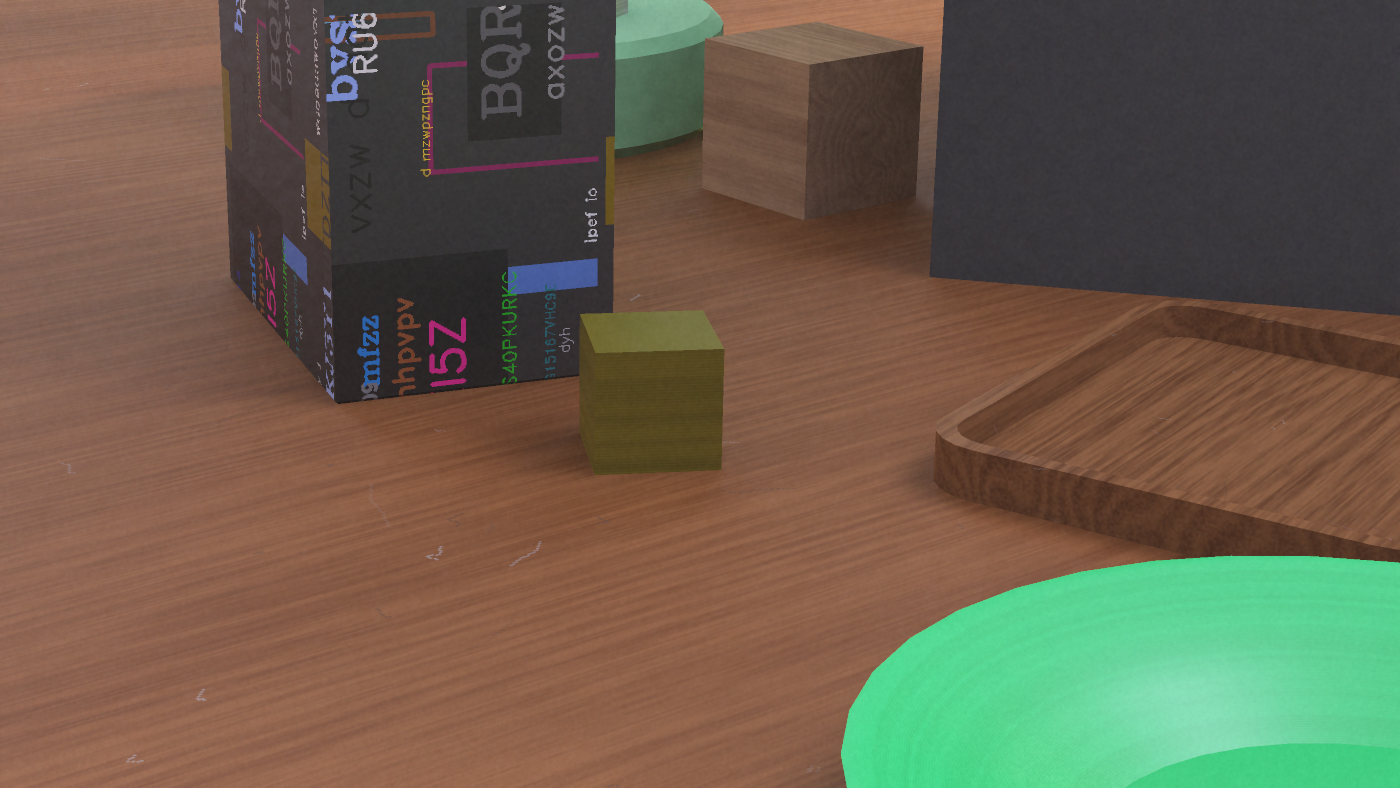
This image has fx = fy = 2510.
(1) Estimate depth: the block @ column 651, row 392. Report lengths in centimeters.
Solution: Approximately 50.0cm.
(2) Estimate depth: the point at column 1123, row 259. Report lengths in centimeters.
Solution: Approximately 62.9cm.
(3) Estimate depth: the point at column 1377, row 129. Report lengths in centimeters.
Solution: Approximately 60.5cm.
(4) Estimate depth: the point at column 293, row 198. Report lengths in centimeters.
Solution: Approximately 55.4cm.
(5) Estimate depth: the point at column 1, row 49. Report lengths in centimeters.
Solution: Approximately 88.4cm.
